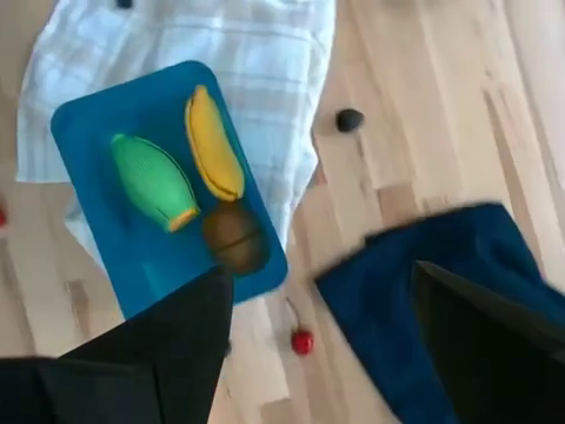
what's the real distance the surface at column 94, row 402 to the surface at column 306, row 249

33.3 centimetres

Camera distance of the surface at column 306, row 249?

37.4 centimetres

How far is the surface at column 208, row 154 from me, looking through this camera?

31.9 centimetres

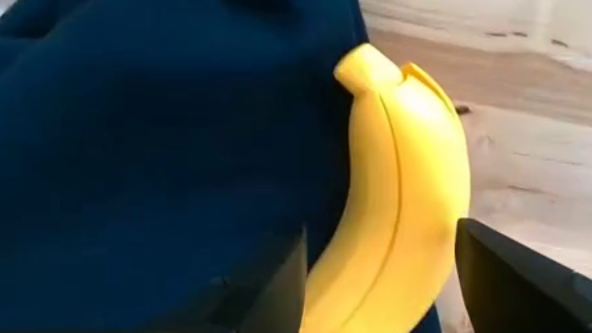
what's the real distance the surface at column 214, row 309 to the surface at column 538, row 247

12.3 centimetres

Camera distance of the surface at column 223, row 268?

14.3 centimetres

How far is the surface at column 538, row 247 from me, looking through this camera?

14.2 centimetres

